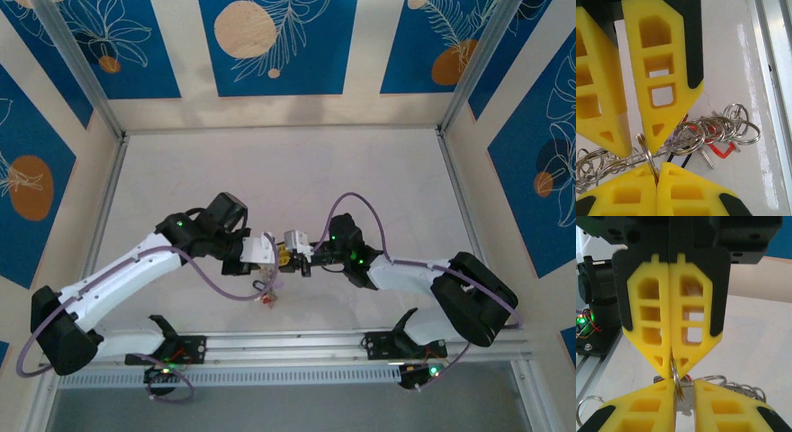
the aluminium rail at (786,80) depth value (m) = 0.245
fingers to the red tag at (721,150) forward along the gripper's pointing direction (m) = 0.126
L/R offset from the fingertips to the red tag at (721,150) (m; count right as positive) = +0.080
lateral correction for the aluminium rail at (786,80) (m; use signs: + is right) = +0.161
